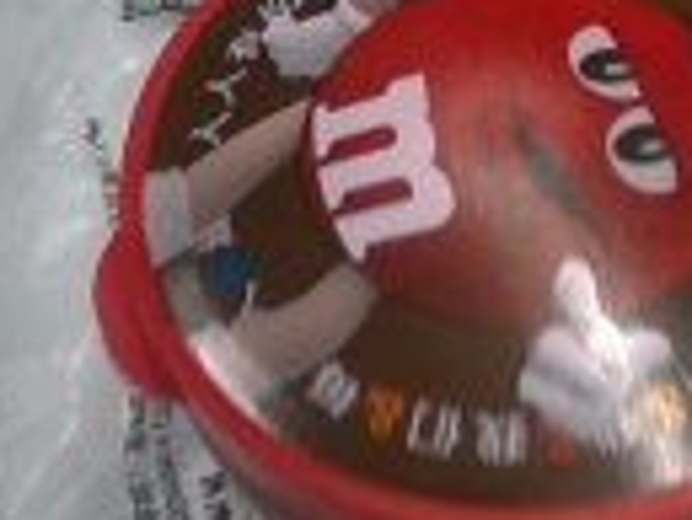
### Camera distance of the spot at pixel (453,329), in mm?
The camera is 84 millimeters from the spot at pixel (453,329).

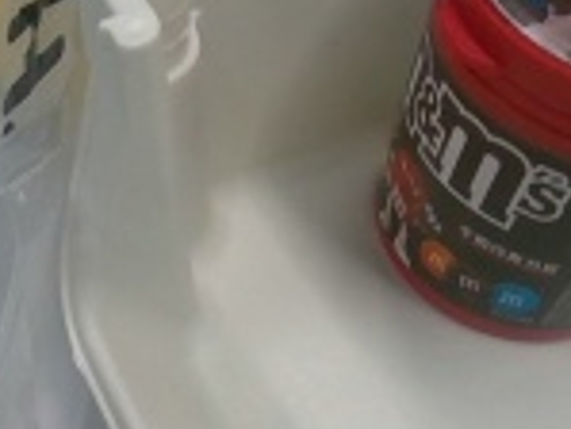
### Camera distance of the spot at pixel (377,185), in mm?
The camera is 197 millimeters from the spot at pixel (377,185).

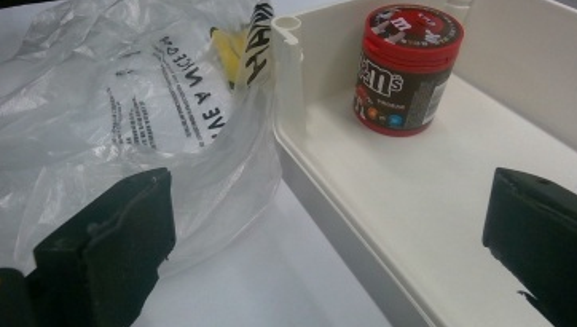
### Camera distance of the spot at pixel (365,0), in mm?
The camera is 244 millimeters from the spot at pixel (365,0).

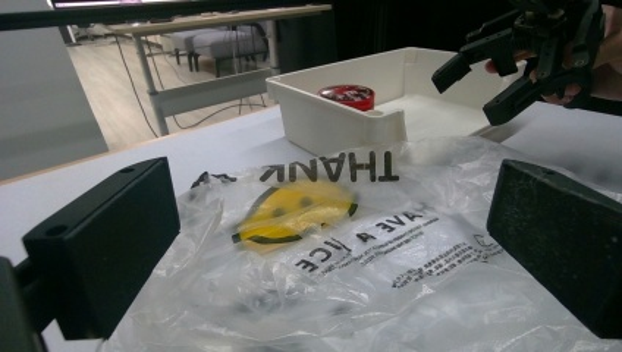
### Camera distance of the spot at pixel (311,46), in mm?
The camera is 1931 millimeters from the spot at pixel (311,46).

